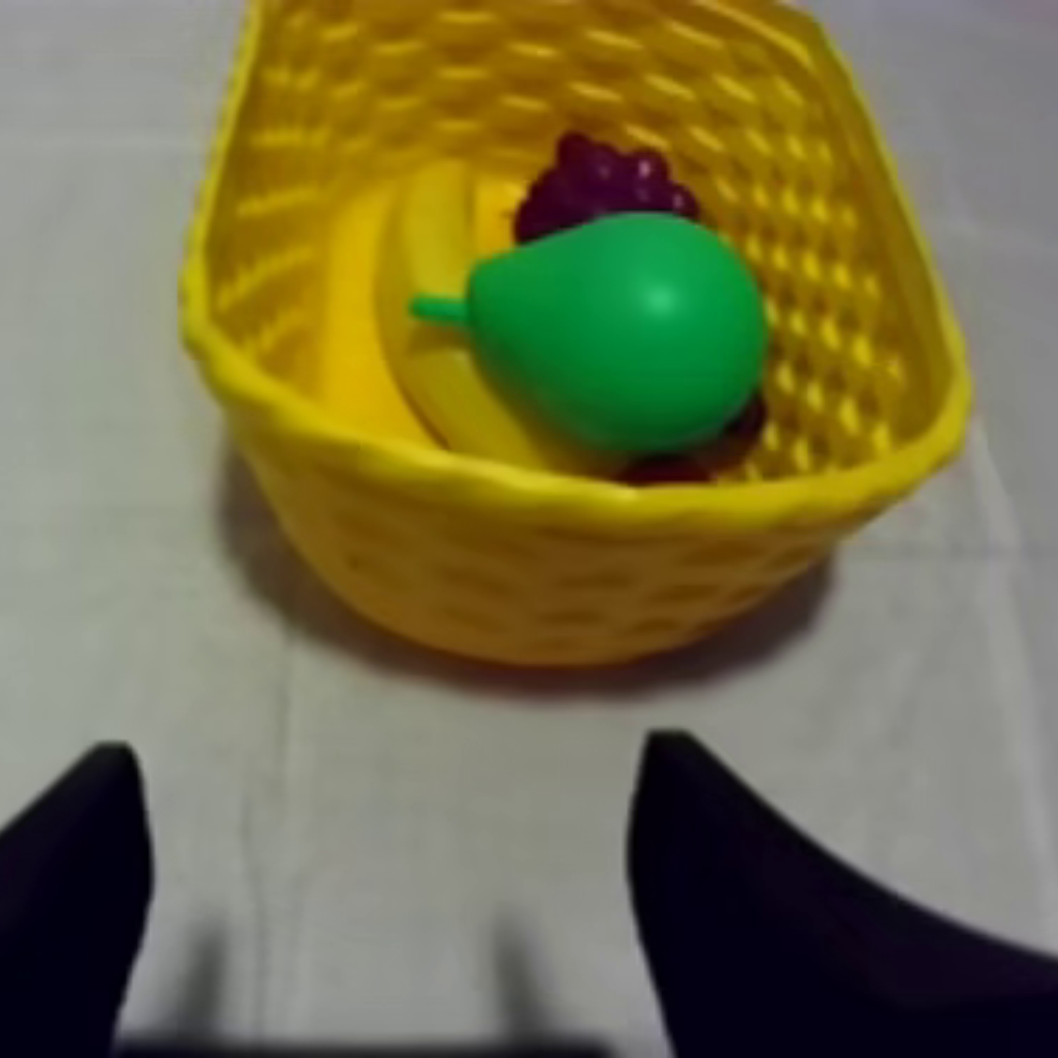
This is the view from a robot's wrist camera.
To help someone find the yellow toy banana, should I tell them to look left of the smooth green toy pear in the image?
Answer: yes
Reading this photo right to left, which comes first, the smooth green toy pear or the yellow toy banana?
Answer: the smooth green toy pear
